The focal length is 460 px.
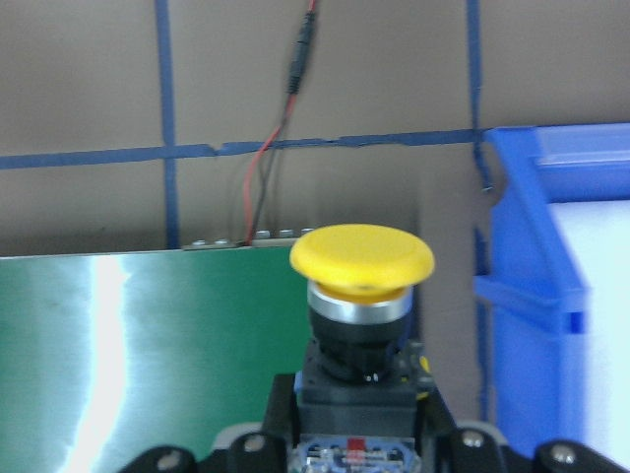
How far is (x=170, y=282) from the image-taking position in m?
0.29

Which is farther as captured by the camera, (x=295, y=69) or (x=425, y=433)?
(x=295, y=69)

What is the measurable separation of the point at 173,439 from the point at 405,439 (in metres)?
0.21

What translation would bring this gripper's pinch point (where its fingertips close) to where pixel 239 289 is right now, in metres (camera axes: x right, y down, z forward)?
(-0.061, -0.024, 0.129)

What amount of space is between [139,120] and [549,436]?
1.140 feet

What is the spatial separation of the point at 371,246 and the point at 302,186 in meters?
0.23

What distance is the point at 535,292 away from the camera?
0.837 ft

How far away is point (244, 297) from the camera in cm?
28.9

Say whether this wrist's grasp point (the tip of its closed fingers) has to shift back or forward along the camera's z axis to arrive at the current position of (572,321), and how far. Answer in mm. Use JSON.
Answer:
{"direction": "forward", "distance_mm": 57}

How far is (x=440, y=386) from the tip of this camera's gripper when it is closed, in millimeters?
225

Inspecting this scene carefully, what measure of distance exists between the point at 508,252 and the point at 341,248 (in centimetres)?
21.6

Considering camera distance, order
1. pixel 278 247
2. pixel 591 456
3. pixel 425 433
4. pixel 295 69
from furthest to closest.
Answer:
1. pixel 295 69
2. pixel 278 247
3. pixel 425 433
4. pixel 591 456

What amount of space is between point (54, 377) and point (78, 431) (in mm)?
38

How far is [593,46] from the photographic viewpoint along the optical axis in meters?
0.35

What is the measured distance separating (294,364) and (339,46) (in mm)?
236

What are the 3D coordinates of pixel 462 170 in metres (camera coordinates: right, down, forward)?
(0.111, -0.050, 0.352)

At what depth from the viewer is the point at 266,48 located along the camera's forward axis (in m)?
0.35

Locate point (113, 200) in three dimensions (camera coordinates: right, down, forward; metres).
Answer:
(-0.159, -0.028, 0.359)

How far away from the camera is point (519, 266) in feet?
0.96

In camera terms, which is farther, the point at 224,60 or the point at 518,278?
the point at 224,60

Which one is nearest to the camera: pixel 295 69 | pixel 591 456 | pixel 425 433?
pixel 591 456

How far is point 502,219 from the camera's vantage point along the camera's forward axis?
12.75 inches

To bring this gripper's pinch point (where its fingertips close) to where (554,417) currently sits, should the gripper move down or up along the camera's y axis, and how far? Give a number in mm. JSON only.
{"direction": "down", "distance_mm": 36}

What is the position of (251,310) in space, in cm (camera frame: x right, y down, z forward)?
(-4.1, 4.7, 29.0)

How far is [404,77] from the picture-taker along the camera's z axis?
13.78 inches

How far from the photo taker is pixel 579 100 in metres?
0.35
